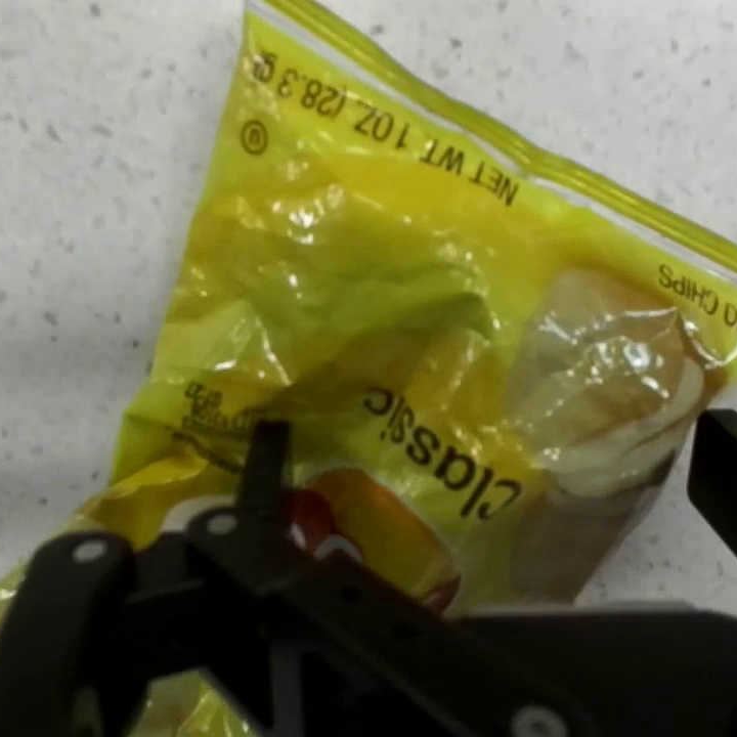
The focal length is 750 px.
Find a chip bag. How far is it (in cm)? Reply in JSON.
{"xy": [443, 303], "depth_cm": 14.3}
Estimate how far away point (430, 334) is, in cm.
14.5
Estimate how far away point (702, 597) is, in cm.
18.7
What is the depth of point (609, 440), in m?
0.144
